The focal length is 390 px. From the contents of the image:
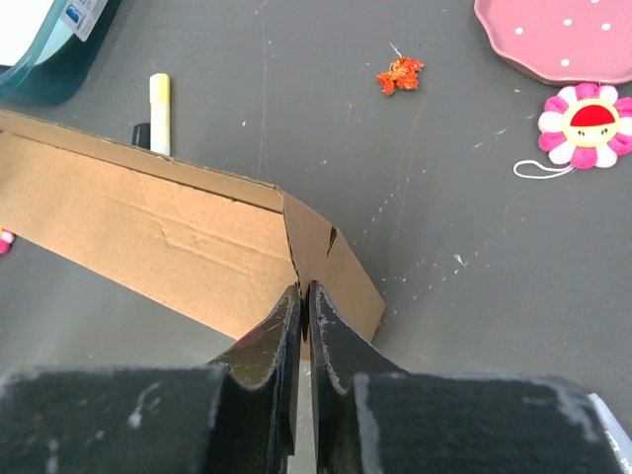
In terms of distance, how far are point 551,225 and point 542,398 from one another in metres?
0.327

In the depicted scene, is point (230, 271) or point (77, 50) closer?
point (230, 271)

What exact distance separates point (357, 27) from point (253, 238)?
33.9 centimetres

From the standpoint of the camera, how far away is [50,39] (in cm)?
47.7

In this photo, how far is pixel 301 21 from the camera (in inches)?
17.58

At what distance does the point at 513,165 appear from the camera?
0.331m

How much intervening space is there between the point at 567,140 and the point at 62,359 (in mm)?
548

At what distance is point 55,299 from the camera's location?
1.502ft

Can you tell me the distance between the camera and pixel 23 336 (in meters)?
0.459

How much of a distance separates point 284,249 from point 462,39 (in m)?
0.324

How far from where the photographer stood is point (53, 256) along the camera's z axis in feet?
1.564

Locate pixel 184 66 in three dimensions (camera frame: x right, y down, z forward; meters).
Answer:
(-0.168, -0.221, 0.489)

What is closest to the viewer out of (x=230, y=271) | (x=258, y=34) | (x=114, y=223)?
(x=230, y=271)

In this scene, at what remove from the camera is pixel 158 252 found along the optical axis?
19.5 cm

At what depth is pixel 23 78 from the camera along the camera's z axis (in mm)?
466

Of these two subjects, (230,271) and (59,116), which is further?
(59,116)

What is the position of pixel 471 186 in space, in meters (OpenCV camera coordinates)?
(0.136, -0.047, 0.337)

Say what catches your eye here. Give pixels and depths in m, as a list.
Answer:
- flower toy [587,124]: 0.303 m
